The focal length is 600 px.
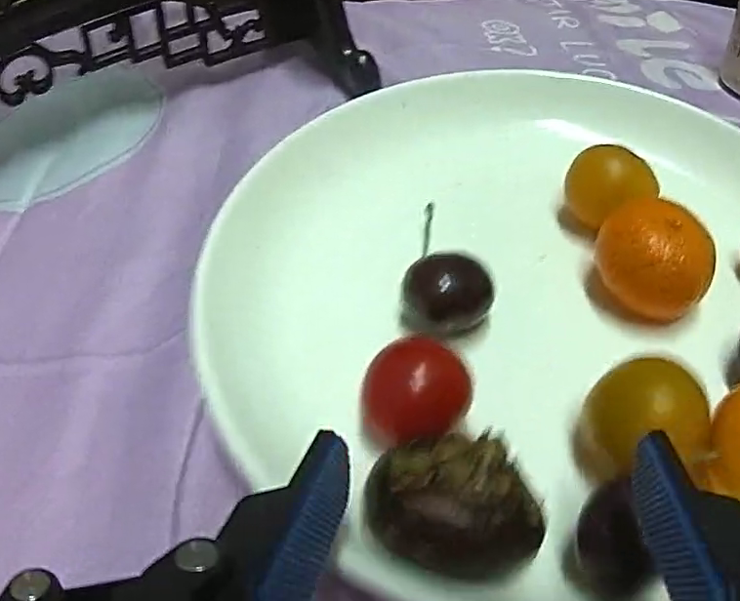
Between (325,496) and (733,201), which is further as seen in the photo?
(733,201)

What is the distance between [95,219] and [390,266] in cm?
15.6

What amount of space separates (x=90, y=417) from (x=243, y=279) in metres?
0.076

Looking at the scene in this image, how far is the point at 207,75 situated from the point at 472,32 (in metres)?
0.187

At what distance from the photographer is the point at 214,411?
0.155 m

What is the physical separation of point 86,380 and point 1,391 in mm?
41

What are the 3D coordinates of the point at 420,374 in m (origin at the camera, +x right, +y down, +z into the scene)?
(0.013, 0.019, 0.158)

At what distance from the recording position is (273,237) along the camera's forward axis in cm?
21.9

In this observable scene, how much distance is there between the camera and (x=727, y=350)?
0.618 ft

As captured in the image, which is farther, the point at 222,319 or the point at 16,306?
the point at 16,306

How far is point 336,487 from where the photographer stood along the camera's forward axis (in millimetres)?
115

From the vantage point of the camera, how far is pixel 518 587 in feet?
0.435

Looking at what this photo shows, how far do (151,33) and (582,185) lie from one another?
0.267 meters

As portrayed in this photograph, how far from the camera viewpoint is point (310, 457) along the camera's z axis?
11.3cm

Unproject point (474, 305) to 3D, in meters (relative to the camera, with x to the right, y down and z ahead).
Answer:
(0.033, 0.002, 0.189)

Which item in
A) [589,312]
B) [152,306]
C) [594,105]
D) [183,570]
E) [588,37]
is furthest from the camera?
[588,37]

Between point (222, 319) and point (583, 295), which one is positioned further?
point (583, 295)

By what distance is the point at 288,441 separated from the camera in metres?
0.160

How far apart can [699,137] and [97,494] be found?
29.0cm

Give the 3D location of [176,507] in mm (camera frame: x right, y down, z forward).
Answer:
(-61, 62, 169)

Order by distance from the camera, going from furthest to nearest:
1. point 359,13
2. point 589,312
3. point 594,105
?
point 359,13
point 594,105
point 589,312

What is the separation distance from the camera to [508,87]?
0.270m

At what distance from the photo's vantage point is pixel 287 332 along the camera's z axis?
200 millimetres
